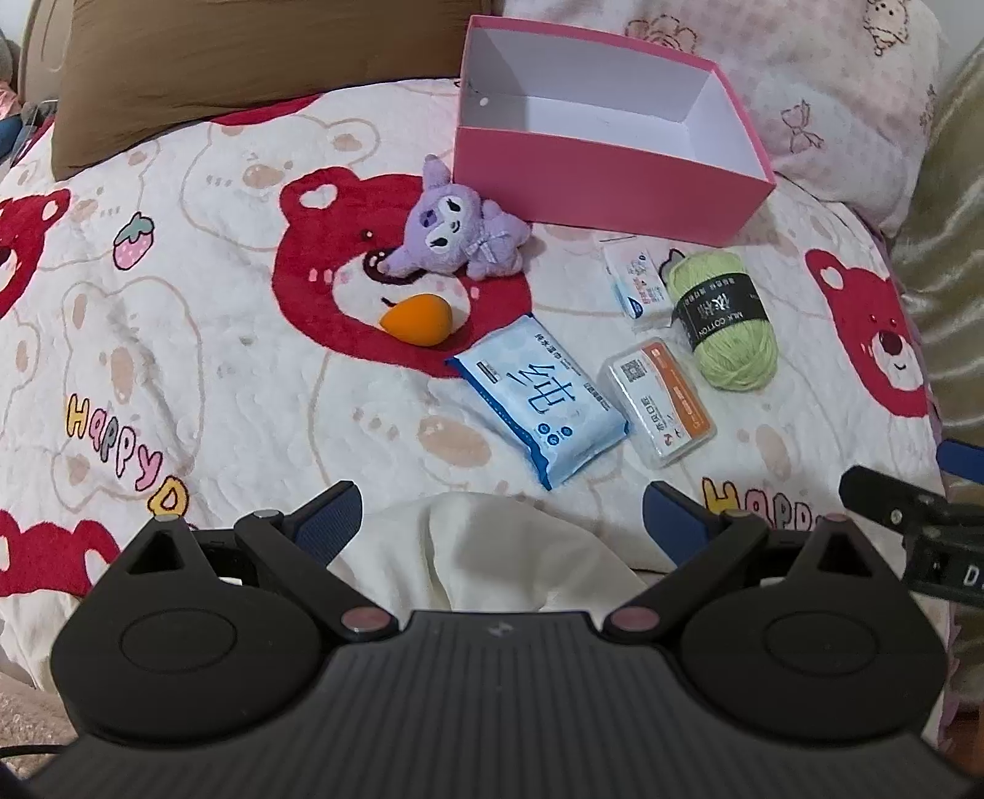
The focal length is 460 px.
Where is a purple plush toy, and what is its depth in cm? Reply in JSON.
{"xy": [452, 228], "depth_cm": 34.4}
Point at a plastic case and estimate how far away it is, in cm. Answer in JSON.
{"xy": [644, 378], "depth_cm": 33.6}
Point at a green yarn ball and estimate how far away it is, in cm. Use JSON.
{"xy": [739, 356], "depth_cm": 32.7}
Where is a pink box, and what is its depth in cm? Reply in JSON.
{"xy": [582, 128], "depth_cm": 45.3}
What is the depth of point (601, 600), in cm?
20.8
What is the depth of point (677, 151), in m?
0.47
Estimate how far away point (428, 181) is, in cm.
34.1
